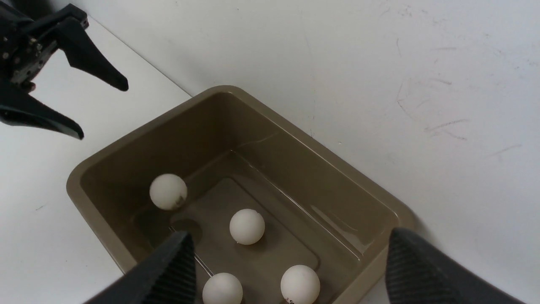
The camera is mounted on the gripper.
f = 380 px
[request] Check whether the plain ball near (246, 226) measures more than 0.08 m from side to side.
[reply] Nope
